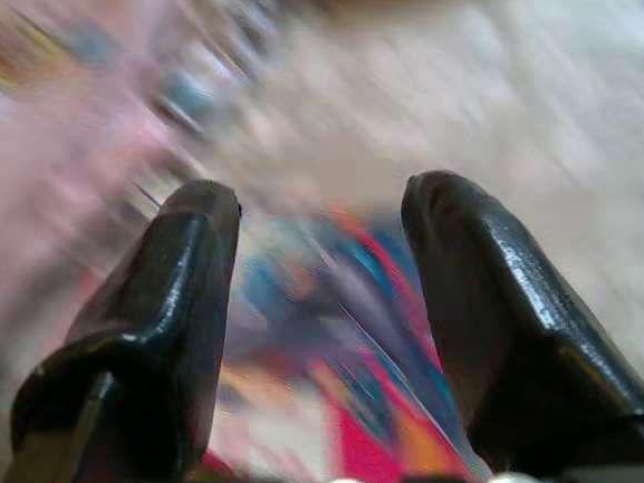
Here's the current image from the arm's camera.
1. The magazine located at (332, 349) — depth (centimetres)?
About 20.7 centimeters
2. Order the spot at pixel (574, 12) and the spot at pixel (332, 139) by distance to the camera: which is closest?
The spot at pixel (332, 139)
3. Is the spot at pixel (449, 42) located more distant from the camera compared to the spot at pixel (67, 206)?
Yes
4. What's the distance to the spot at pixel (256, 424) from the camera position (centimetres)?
About 19.3 centimeters
